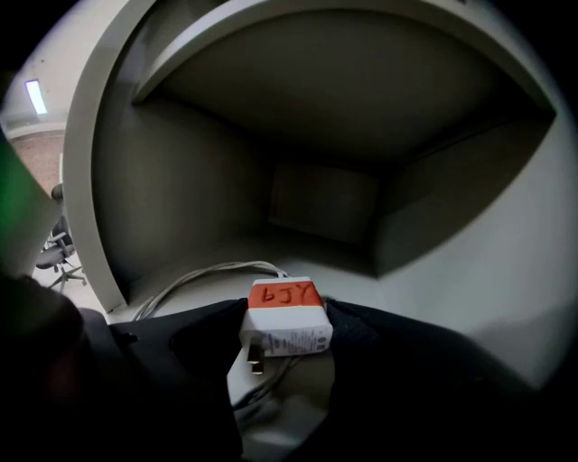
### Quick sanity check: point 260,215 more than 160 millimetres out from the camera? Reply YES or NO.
YES

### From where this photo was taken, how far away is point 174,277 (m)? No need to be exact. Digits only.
0.13

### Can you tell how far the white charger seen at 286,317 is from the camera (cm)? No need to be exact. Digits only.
8

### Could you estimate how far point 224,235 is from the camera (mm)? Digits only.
246

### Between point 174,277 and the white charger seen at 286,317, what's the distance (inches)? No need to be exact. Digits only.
6

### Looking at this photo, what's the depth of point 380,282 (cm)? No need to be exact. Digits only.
19

